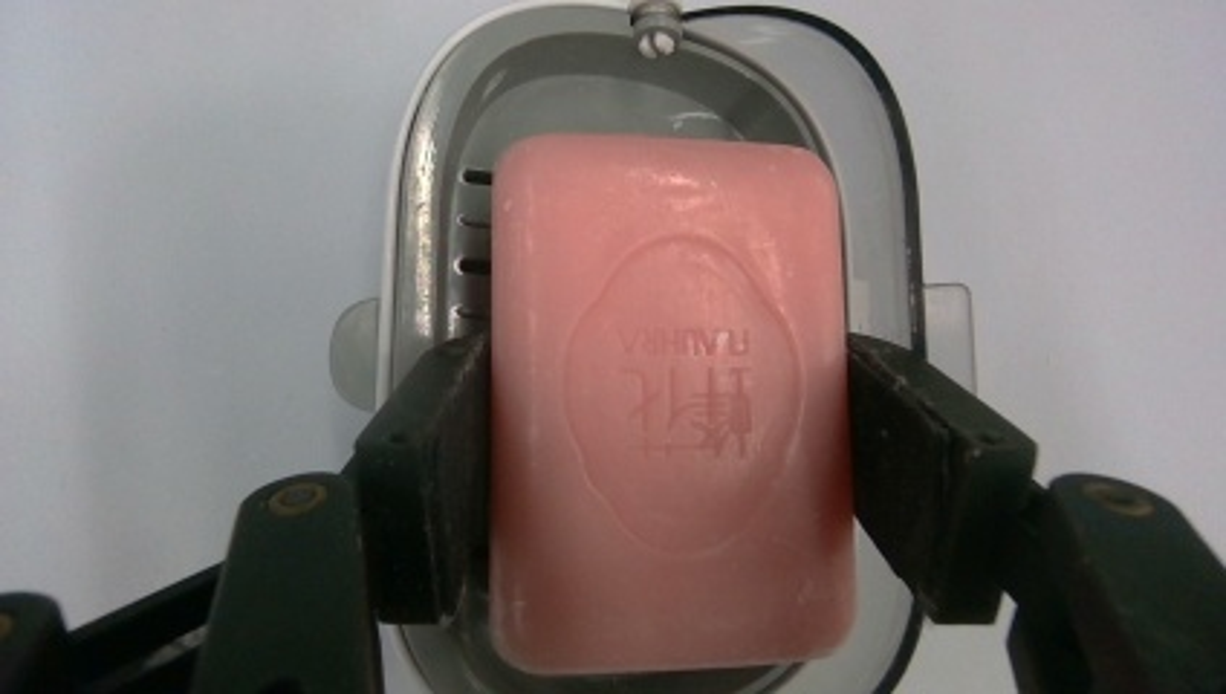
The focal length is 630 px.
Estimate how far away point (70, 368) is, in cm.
13.6
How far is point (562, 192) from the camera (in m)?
0.081
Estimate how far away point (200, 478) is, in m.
0.137
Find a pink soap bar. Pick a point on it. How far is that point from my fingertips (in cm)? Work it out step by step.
Where the fingertips would meet: pixel (661, 383), depth ≈ 11.2 cm
Pink soap bar: pixel (666, 397), depth ≈ 7.8 cm
Ahead = object depth − fingertip depth = 7.8 − 11.2 = -3.4 cm
Right of the fingertips ≈ -0.2 cm
Down from the fingertips ≈ 0.0 cm
Total distance = √(ahead² + right² + down²) = √((-3.4)² + (-0.2)² + 0.0²) = 3.4 cm
